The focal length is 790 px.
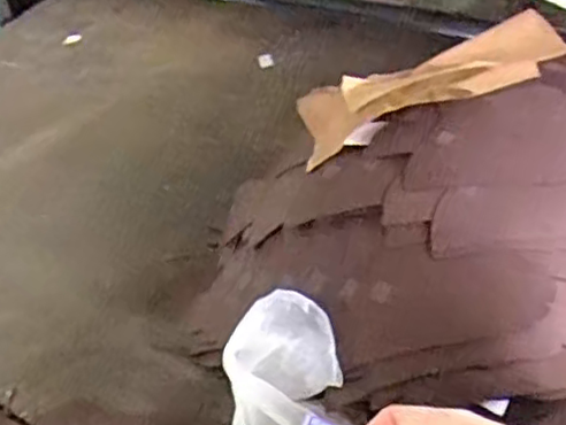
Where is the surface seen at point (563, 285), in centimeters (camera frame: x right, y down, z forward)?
(31.0, 8.1, 87.1)

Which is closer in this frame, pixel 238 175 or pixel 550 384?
pixel 550 384

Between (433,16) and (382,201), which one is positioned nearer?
(382,201)

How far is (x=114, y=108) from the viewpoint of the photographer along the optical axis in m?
1.556

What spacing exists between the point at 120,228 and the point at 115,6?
3.030 ft

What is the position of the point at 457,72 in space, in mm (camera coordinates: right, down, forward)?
(215, -173, 966)

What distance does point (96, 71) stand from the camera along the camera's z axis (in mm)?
1551

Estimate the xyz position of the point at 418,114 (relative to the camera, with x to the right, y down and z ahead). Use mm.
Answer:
(168, -122, 973)

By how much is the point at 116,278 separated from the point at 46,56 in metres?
0.840

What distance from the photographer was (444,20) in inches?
57.52

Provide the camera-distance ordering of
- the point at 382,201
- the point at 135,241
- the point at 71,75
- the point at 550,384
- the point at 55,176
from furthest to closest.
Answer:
1. the point at 71,75
2. the point at 55,176
3. the point at 135,241
4. the point at 382,201
5. the point at 550,384

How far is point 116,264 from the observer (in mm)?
1130

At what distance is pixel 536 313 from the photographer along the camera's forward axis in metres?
0.833

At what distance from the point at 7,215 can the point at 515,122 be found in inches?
33.97

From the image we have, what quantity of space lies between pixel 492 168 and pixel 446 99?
119mm

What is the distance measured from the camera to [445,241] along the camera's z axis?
0.872 meters

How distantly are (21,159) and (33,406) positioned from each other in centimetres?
61.7

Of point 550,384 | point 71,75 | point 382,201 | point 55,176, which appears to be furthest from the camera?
point 71,75

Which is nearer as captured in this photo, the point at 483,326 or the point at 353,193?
the point at 483,326

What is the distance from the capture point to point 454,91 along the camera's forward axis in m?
0.983

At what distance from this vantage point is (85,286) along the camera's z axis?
3.736 ft

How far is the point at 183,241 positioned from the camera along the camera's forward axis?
116.5 centimetres

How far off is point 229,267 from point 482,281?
1.075 feet
